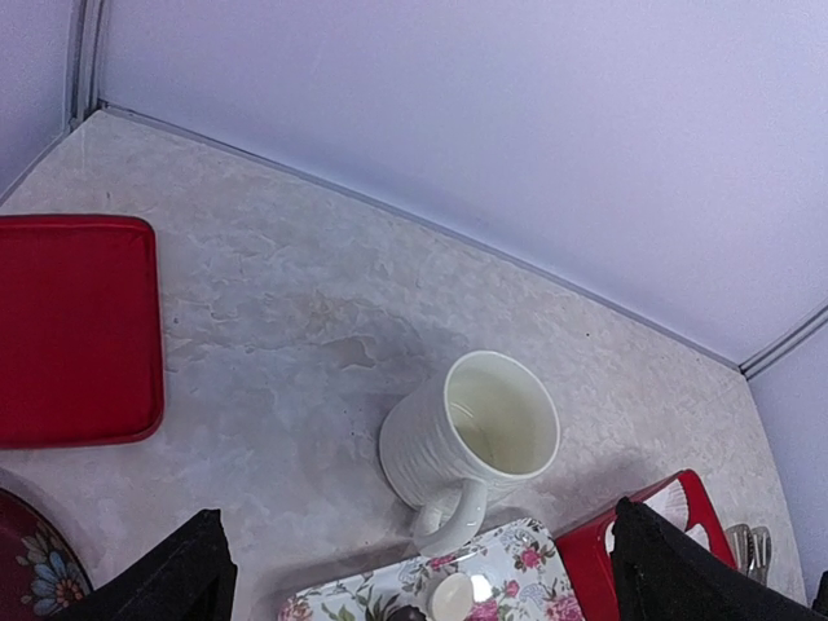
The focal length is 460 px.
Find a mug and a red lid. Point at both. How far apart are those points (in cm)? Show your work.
Mug: at (472, 458), depth ≈ 24.3 cm
Red lid: at (82, 368), depth ≈ 23.8 cm
Difference across the image ≈ 25.0 cm
Depth difference = 24.3 - 23.8 = 0.5 cm
Distance = √(difference across the image² + depth difference²) = √(25.0² + 0.5²) = 25.0 cm
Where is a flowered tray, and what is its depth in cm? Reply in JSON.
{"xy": [512, 566], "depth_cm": 29.8}
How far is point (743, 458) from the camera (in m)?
0.55
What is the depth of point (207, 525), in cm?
8.5
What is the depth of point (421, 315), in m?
0.42
